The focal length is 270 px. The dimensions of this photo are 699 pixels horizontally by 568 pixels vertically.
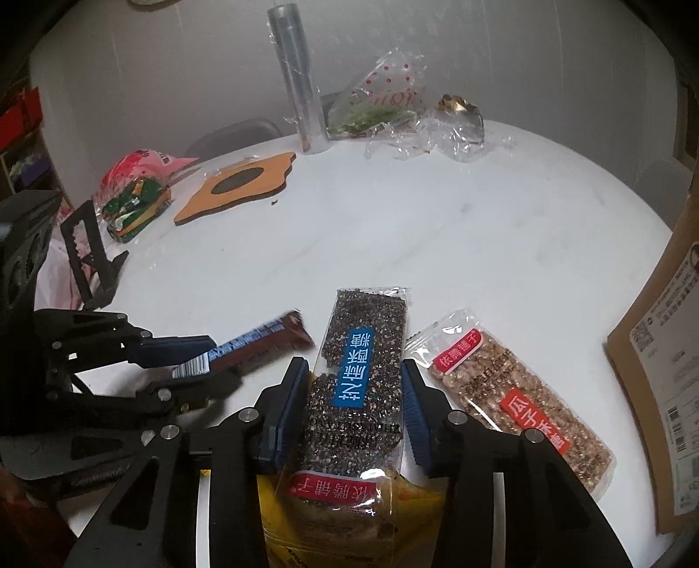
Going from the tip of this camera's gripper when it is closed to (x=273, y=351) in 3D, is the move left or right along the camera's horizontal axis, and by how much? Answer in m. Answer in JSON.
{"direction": "left", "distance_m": 0.046}

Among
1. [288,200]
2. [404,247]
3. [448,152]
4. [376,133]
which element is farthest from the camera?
[376,133]

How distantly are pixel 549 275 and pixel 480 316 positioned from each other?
0.249ft

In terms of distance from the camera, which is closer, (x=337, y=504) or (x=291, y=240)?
(x=337, y=504)

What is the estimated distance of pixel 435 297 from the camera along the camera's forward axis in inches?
6.53

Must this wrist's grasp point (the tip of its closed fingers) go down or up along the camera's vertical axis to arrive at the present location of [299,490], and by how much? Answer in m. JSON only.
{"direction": "down", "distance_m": 0.036}

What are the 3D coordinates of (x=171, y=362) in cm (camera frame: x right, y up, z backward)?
(-10.9, -4.0, -13.7)

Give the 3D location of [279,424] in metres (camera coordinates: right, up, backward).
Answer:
(-0.021, -0.039, -0.075)

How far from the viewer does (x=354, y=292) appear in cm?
15.6

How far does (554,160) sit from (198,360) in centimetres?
55.4

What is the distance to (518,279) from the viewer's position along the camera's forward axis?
0.163m

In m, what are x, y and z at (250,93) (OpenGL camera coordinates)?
(-0.372, 0.780, -0.760)

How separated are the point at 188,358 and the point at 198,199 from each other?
12.96 inches

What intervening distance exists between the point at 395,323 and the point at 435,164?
0.928 feet

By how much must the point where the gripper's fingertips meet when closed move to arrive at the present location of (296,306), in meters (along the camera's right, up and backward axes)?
(-0.036, 0.030, -0.050)

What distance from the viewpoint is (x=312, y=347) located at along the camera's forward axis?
15.4cm

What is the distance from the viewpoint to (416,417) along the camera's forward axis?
3.28 inches

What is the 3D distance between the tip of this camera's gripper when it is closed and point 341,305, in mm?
38

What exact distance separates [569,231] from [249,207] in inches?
14.19

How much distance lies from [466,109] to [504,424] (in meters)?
0.472

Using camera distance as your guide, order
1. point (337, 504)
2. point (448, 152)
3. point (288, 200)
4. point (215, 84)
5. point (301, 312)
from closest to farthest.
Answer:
point (337, 504)
point (301, 312)
point (288, 200)
point (448, 152)
point (215, 84)

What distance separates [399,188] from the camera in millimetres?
274

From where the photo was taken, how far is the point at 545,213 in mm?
212

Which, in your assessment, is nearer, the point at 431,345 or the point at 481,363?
the point at 481,363

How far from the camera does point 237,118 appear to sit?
0.829m

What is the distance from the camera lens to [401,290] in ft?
0.517

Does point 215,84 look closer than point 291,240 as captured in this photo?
No
